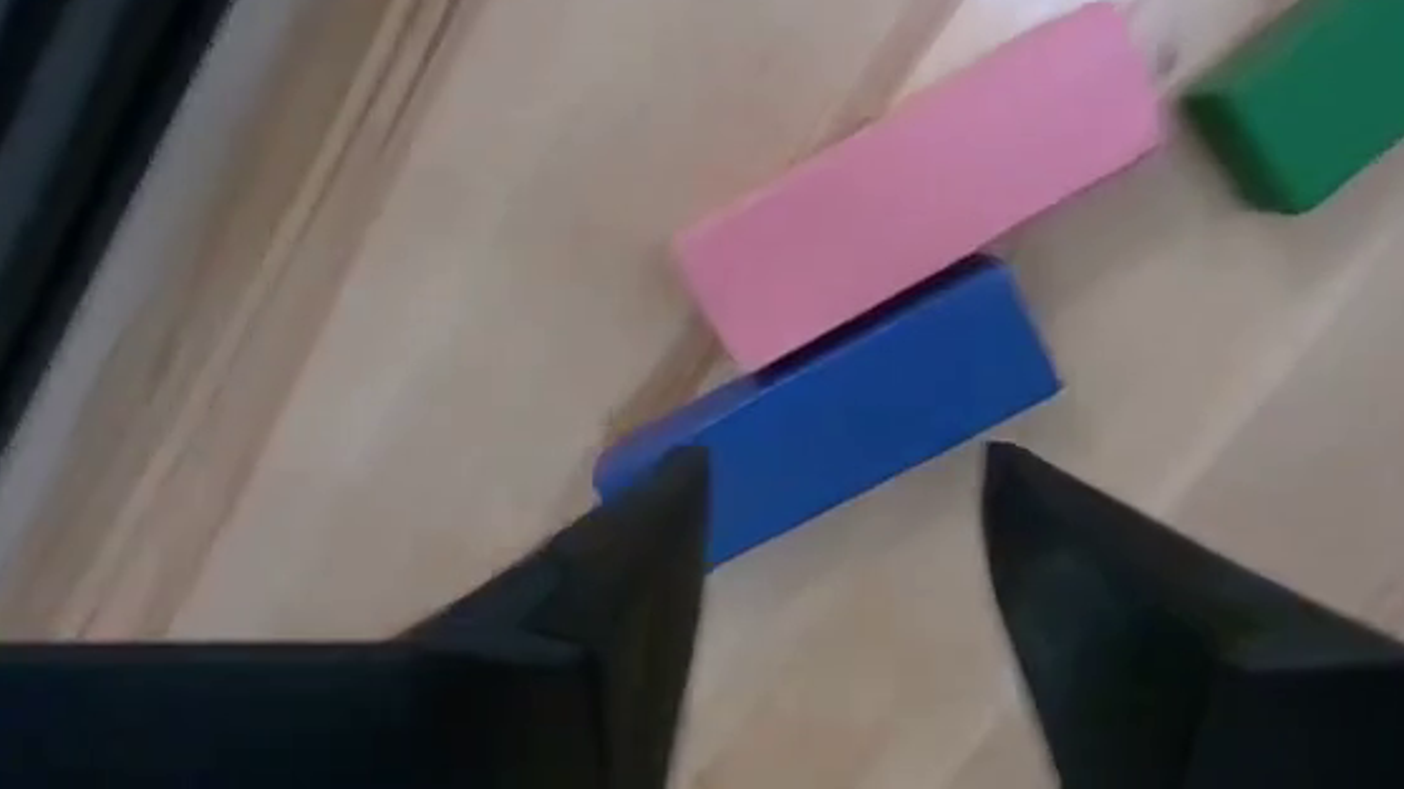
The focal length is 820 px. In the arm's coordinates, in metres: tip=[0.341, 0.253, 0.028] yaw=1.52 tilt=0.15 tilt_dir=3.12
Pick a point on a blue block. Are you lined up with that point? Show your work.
Blue block: at (835, 427)
Where the gripper would land: (844, 437)
Offset right in the image ~ -0.002 m
Offset up in the image ~ 0.001 m
Image right, in the arm's axes = (cos(yaw), sin(yaw)) = (cos(1.52), sin(1.52)) = (0.051, 0.999)
Image up, in the arm's axes = (-sin(yaw), cos(yaw)) = (-0.999, 0.051)
Move = offset right * image right + offset up * image up = -0.002 * (0.051, 0.999) + 0.001 * (-0.999, 0.051) = (-0.001, -0.002) m
Target = tip + move = (0.341, 0.253) + (-0.001, -0.002) = (0.340, 0.251) m
Length of the move = sqrt((-0.001)**2 + (-0.002)**2) = 0.002 m
Lined up (within 0.02 m)? 0.002 < 0.02, so yes
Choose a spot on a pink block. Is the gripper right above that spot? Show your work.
Pink block: at (926, 170)
Where the gripper would land: (844, 437)
Offset right in the image ~ 0.012 m
Offset up in the image ~ 0.041 m
Image right, in the arm's axes = (cos(yaw), sin(yaw)) = (cos(1.52), sin(1.52)) = (0.051, 0.999)
Image up, in the arm's axes = (-sin(yaw), cos(yaw)) = (-0.999, 0.051)
Move = offset right * image right + offset up * image up = 0.012 * (0.051, 0.999) + 0.041 * (-0.999, 0.051) = (-0.040, 0.014) m
Target = tip + move = (0.341, 0.253) + (-0.040, 0.014) = (0.301, 0.267) m
Length of the move = sqrt((-0.040)**2 + 0.014**2) = 0.042 m
Lined up (within 0.02 m)? 0.042 >= 0.02, so no
